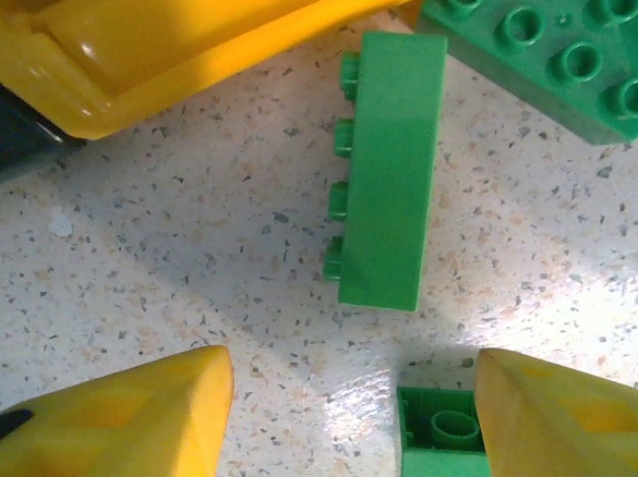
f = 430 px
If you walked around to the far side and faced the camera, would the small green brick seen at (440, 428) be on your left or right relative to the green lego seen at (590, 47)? right
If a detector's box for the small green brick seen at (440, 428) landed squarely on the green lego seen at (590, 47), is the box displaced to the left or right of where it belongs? right
